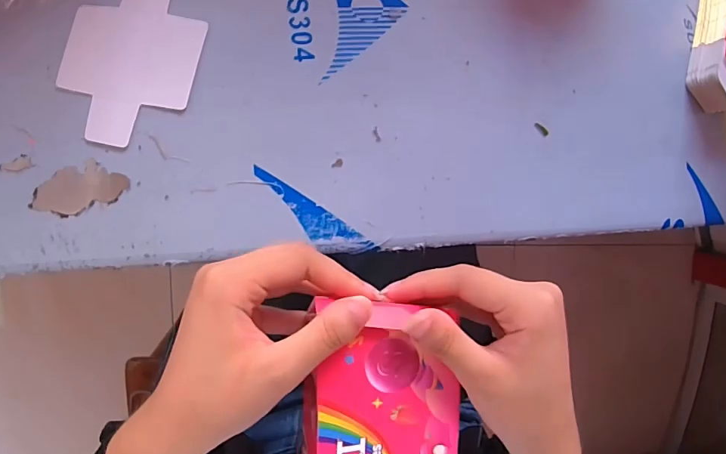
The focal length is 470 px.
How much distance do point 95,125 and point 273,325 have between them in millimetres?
173

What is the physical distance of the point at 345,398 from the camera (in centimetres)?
20.6

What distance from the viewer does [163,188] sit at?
27.4 cm

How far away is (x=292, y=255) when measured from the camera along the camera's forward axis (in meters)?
0.203

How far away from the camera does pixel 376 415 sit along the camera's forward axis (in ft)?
0.681

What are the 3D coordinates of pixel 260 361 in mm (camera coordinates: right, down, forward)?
(-41, 55, 182)

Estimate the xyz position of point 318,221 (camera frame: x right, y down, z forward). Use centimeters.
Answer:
(-2.8, -0.3, 29.6)

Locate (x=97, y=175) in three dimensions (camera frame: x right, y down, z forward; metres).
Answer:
(-0.170, -0.036, 0.264)

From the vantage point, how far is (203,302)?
7.33 inches

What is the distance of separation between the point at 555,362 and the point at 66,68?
0.336 metres

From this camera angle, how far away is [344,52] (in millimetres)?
292

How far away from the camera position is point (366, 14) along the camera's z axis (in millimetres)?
292

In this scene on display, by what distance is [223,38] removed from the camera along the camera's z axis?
0.274 m

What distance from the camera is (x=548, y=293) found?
19.9 cm
